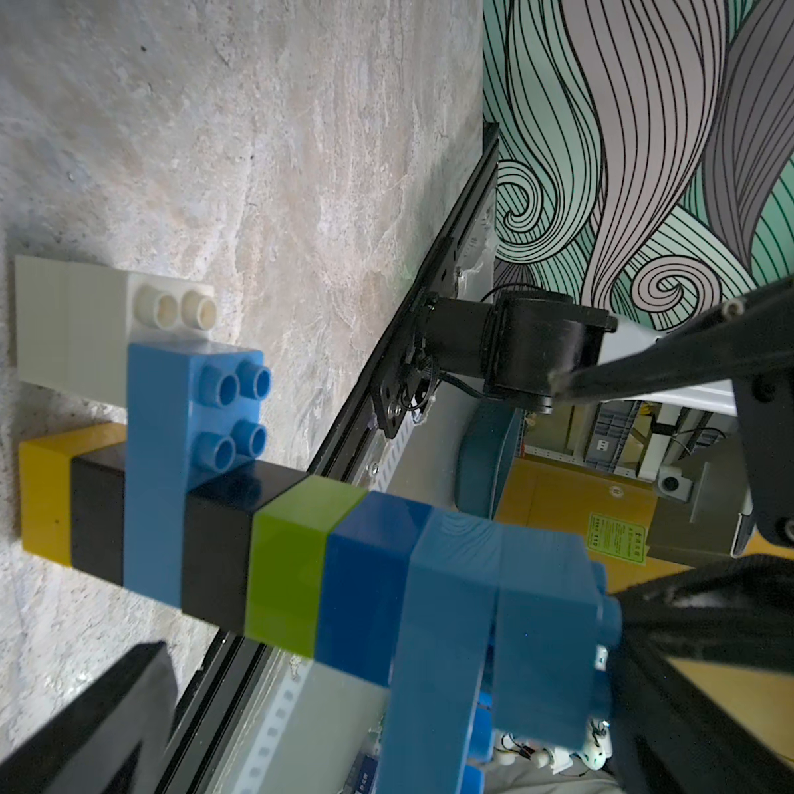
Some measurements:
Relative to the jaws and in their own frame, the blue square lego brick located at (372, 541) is 3 millimeters left, 20 millimeters up and 12 millimeters forward.
